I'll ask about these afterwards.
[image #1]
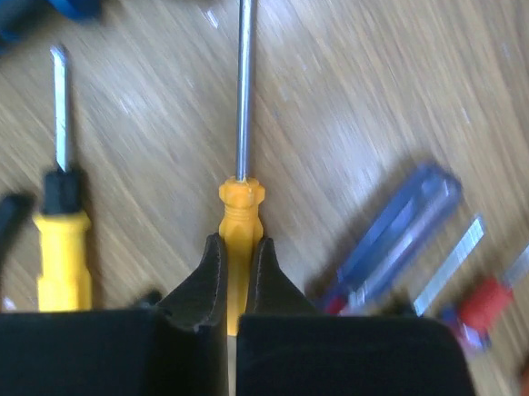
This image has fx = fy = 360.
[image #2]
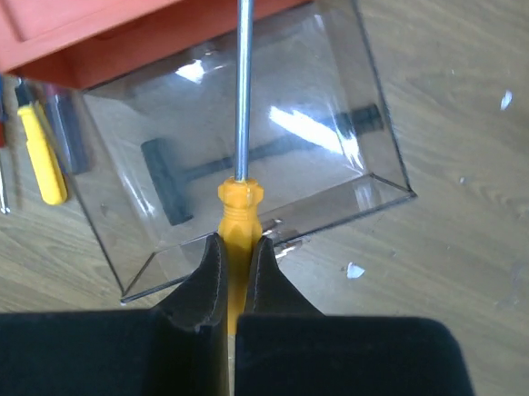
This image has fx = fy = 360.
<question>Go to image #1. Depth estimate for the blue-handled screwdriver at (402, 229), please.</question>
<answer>About 134 mm</answer>
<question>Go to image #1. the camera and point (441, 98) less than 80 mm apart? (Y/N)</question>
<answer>N</answer>
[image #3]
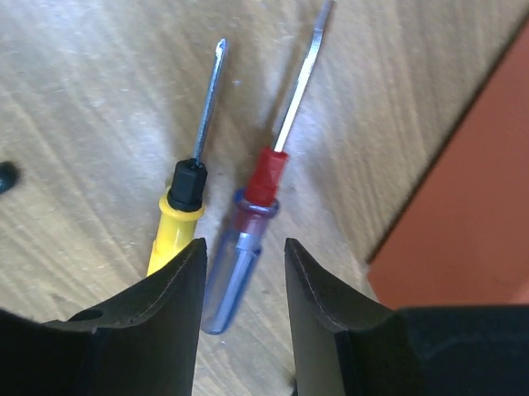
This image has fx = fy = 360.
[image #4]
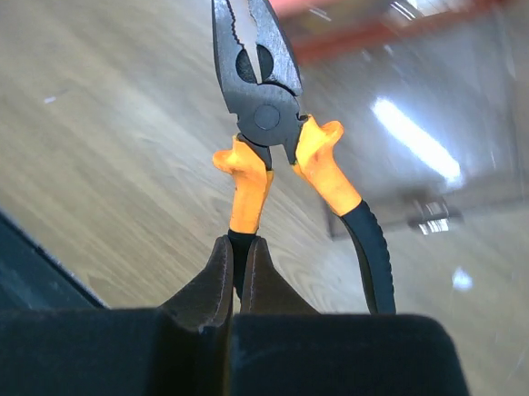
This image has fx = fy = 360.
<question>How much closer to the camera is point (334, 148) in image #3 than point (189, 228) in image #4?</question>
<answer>204 mm</answer>
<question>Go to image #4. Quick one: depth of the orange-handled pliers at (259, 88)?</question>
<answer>About 118 mm</answer>
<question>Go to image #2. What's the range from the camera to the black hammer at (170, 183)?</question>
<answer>About 312 mm</answer>
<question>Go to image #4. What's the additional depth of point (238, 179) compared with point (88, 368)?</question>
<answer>About 97 mm</answer>
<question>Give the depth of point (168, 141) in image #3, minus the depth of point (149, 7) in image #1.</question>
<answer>24 mm</answer>
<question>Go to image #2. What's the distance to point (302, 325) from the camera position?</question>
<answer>About 33 mm</answer>
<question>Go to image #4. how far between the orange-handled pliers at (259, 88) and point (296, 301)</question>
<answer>About 70 mm</answer>
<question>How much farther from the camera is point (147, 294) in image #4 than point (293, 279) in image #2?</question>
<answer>55 mm</answer>
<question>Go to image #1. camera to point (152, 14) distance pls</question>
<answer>About 124 mm</answer>
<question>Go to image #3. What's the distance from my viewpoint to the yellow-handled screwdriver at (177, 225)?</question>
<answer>About 148 mm</answer>
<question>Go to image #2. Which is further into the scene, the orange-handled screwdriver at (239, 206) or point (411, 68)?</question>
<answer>Point (411, 68)</answer>
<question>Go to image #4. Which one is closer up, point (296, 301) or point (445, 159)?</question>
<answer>Point (296, 301)</answer>
